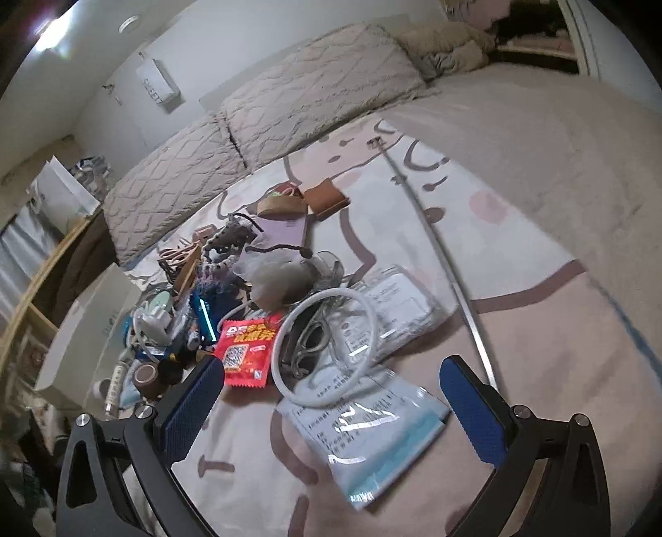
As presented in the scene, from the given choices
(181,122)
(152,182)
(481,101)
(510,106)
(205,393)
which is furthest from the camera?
(181,122)

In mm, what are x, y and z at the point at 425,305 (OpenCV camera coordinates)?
(57, 13, 150)

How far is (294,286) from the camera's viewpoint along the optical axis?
0.685 ft

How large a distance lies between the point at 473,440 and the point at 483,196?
0.198 meters

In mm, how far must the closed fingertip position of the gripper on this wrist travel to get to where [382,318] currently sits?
44

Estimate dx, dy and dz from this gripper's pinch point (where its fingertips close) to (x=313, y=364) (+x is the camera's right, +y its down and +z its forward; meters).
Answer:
(-0.015, 0.017, 0.038)

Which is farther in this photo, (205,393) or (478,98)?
(478,98)

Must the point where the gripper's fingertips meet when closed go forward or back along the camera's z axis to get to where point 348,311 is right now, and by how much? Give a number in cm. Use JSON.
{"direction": "forward", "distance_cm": 4.4}

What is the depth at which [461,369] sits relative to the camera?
0.287 feet

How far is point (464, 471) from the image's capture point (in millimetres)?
84

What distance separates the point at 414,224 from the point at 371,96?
649 mm

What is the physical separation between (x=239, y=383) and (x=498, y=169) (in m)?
0.309

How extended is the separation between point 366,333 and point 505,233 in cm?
12.6

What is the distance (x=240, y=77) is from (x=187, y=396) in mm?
1375

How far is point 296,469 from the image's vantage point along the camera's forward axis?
120 millimetres

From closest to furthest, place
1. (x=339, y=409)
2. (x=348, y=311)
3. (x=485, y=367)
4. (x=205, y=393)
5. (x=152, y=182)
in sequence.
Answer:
(x=205, y=393), (x=485, y=367), (x=339, y=409), (x=348, y=311), (x=152, y=182)

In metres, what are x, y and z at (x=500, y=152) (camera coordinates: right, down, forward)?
(0.198, -0.157, 0.226)

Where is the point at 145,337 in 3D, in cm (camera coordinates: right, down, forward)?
(-27.9, 7.8, 30.0)

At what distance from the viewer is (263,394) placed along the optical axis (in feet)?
0.562

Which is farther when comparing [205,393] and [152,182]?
[152,182]

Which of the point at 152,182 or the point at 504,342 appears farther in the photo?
the point at 152,182

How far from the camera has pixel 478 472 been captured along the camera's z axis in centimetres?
8.0

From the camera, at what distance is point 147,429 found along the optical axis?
0.054 metres

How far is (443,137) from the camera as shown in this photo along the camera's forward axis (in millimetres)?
317

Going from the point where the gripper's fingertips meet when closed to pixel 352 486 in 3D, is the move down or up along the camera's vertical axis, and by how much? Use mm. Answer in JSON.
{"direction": "down", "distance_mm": 67}

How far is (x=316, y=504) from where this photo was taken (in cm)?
10.0

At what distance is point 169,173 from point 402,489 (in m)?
1.002
